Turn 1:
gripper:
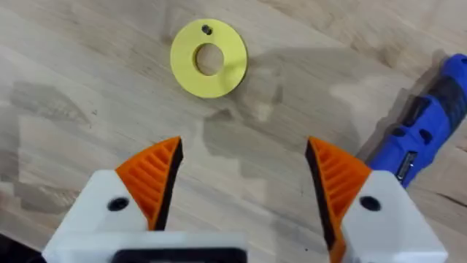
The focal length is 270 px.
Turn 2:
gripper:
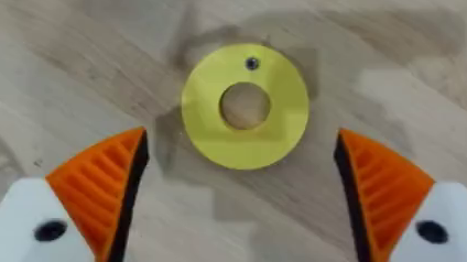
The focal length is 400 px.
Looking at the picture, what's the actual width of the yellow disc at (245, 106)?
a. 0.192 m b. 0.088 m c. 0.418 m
b. 0.088 m
